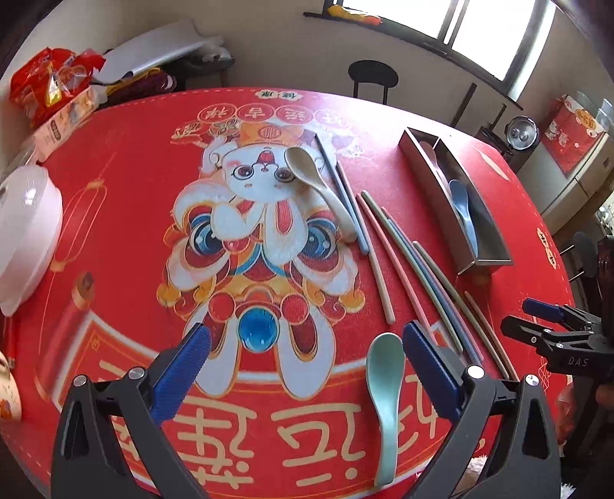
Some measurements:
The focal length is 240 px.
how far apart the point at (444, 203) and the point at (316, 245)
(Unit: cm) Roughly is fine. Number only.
19
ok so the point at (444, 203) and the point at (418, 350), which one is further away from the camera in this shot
point at (444, 203)
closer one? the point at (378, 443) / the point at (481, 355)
point at (378, 443)
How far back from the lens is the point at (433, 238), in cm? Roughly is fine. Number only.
28
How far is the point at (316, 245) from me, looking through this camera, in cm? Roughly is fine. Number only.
24
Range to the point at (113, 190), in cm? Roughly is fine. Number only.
24
